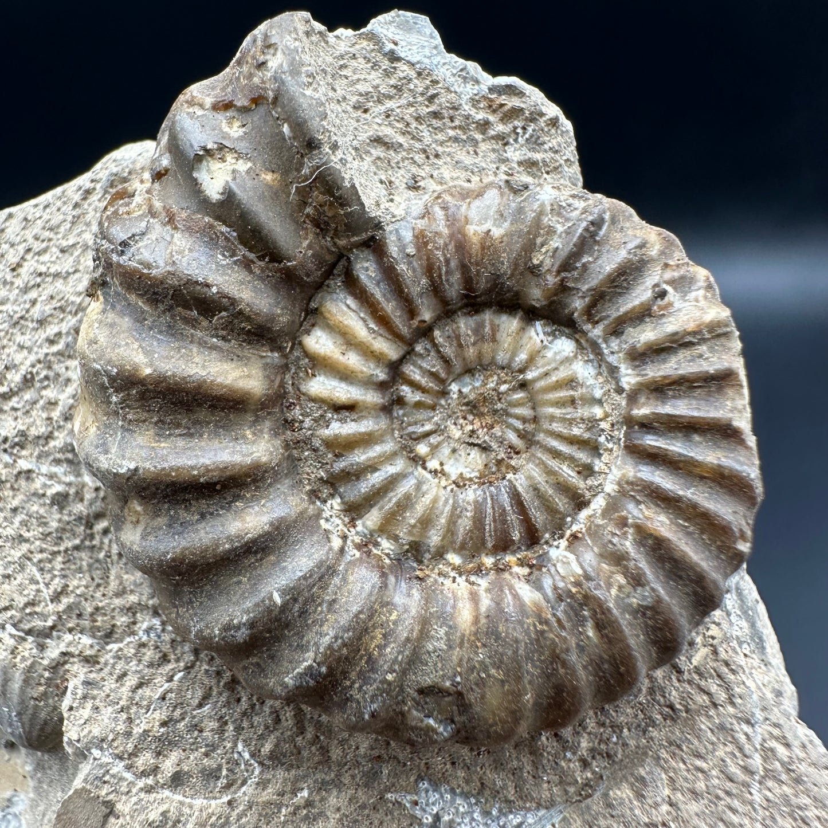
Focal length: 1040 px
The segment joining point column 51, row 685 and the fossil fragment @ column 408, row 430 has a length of 39 millimeters.
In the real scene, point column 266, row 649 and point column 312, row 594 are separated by 5 millimeters, point to point.
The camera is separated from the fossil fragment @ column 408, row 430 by 75 millimeters.
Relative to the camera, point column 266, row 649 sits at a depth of 73 millimeters.
